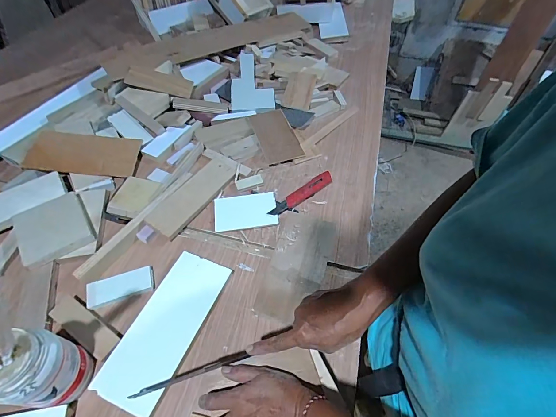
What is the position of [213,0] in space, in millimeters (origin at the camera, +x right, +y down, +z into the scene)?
(-244, -782, 1138)

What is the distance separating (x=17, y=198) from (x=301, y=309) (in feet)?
1.961

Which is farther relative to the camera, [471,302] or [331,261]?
[331,261]

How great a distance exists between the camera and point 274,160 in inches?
27.37

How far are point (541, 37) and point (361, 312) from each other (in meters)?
2.150

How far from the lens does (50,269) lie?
0.517 m

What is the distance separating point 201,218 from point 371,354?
384 mm

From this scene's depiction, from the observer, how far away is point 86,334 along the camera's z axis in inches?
17.80

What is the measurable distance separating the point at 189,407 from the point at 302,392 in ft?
0.579

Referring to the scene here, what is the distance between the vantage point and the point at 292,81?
862mm

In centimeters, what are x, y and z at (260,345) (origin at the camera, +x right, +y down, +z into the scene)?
(-2.0, 16.2, 35.9)

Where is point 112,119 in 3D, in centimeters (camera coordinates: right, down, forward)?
(-40.1, -21.7, 73.4)

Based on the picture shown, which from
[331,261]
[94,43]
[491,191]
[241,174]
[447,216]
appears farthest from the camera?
[94,43]

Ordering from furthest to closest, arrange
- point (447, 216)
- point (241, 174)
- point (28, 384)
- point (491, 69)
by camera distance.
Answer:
point (491, 69), point (241, 174), point (28, 384), point (447, 216)

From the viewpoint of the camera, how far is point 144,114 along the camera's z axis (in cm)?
74.4

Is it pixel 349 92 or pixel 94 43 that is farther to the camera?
pixel 94 43

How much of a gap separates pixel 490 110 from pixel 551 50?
19.90 inches

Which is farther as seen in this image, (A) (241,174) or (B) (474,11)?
(B) (474,11)

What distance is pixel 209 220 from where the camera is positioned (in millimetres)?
597

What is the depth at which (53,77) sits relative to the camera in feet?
2.832

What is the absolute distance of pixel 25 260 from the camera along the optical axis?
499 mm

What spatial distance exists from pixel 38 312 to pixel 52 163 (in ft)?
1.097

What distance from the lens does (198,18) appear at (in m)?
1.095
